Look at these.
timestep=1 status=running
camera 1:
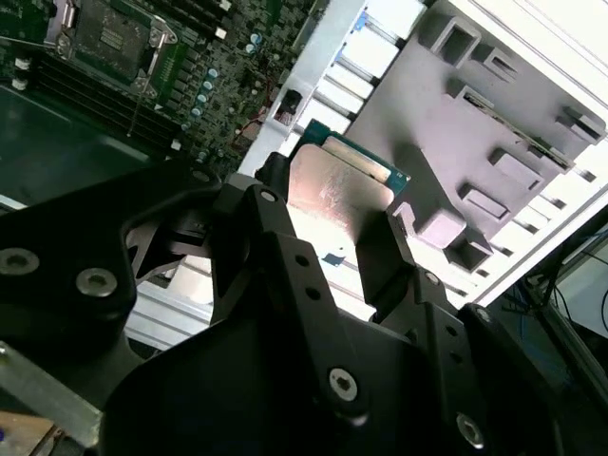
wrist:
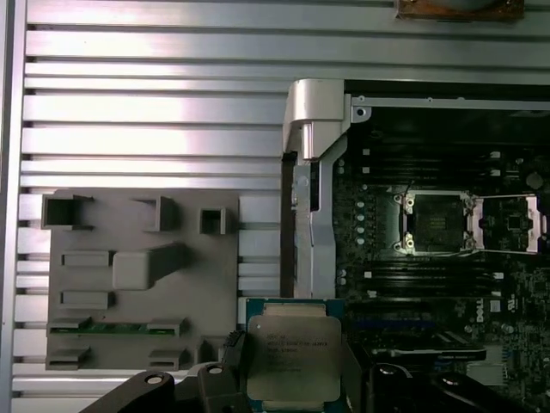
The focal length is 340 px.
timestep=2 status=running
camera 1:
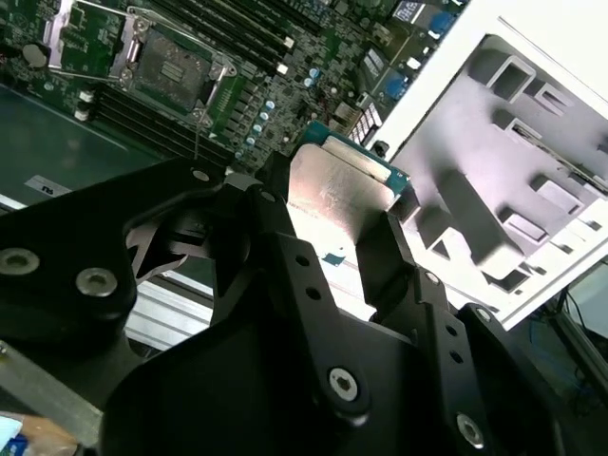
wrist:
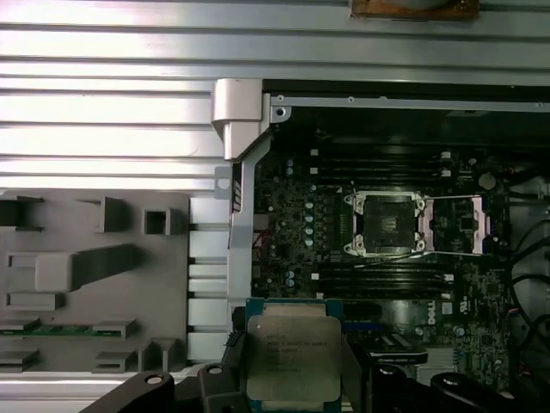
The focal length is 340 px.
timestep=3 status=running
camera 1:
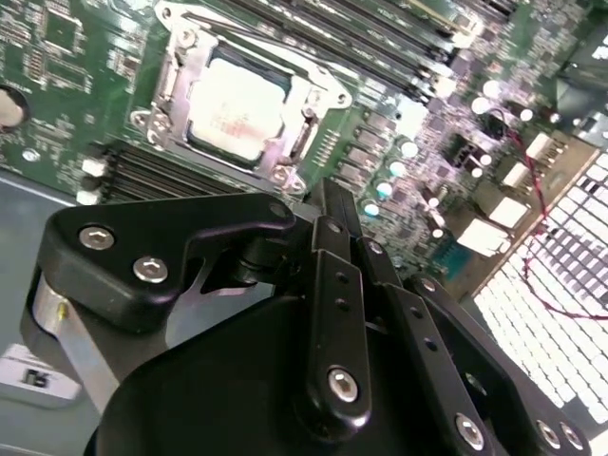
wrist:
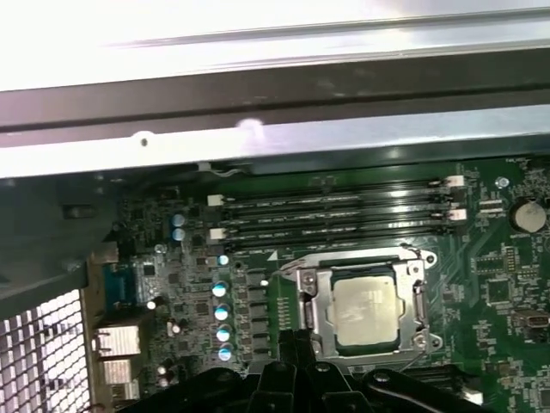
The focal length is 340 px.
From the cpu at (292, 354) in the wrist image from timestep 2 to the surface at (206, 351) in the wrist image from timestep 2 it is 27.9 cm.
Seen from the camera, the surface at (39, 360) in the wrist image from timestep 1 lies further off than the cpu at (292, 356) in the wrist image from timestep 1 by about 24.3 cm.
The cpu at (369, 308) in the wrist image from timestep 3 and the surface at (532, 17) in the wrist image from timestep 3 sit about 23.1 cm from each other.
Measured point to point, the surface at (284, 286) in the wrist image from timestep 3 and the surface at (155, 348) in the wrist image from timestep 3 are 9.5 cm apart.
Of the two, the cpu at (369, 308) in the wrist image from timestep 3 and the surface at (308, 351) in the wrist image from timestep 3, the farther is the cpu at (369, 308) in the wrist image from timestep 3.
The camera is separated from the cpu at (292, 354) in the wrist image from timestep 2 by 15.3 cm.
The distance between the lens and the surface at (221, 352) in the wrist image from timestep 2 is 39.8 cm.
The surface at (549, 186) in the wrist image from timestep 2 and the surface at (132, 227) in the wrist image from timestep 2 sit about 50.4 cm from each other.
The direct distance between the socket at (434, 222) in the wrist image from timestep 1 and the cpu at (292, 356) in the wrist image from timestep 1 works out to 30.0 cm.
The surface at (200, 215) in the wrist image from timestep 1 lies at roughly 36.0 cm from the camera.
